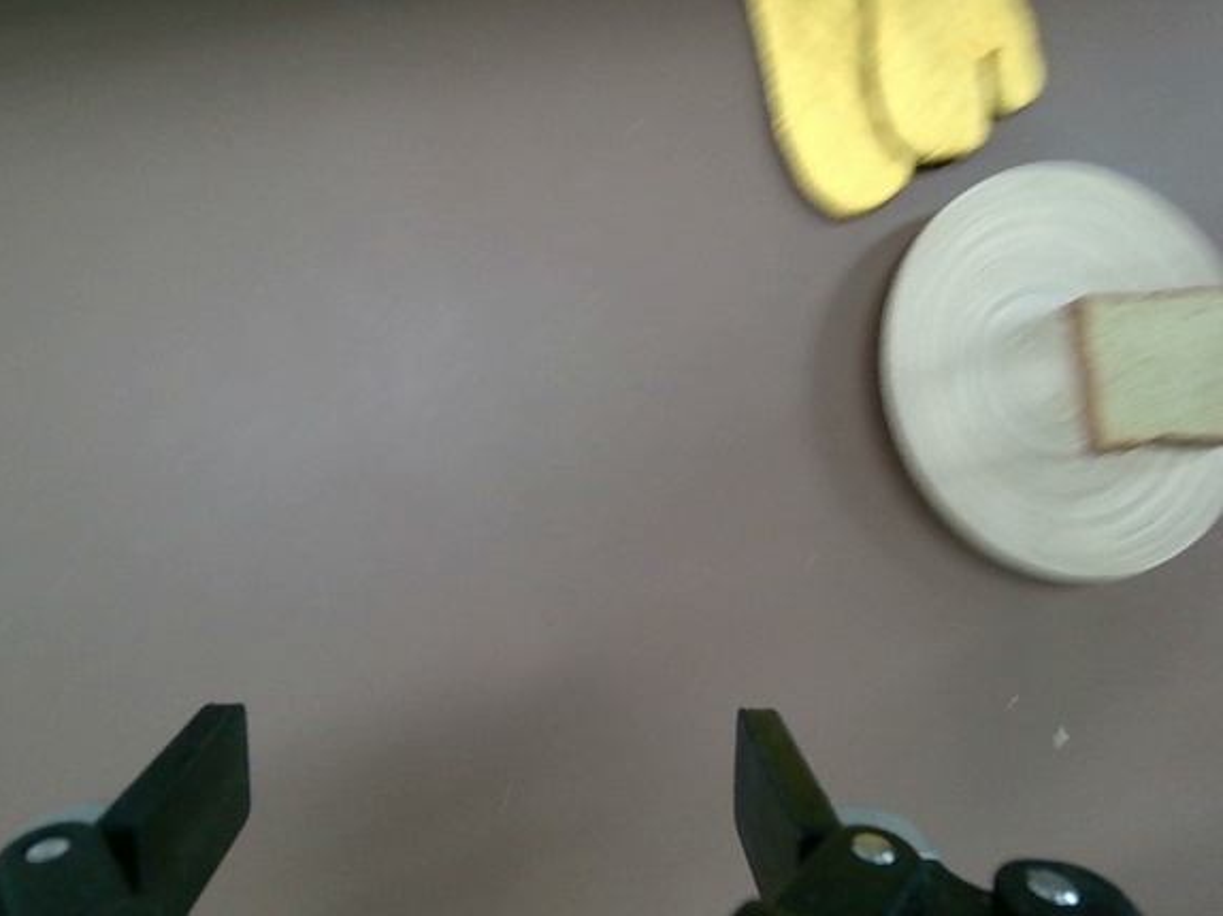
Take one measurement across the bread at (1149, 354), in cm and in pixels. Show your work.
True size ≈ 10.6 cm
Endpoints: (1147, 295), (1154, 442)
Size in the image = √((1154 - 1147)² + (442 - 295)²) = 147 px
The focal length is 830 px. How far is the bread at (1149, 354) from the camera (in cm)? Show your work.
Distance from the camera = focal length × true size / size in the image = 830 × 10.6 / 147 = 59.9 cm
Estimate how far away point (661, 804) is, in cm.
52.9
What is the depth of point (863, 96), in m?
0.598
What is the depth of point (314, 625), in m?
0.496
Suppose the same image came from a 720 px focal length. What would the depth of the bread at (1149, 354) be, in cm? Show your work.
Distance from the camera = focal length × true size / size in the image = 720 × 10.6 / 147 = 51.9 cm
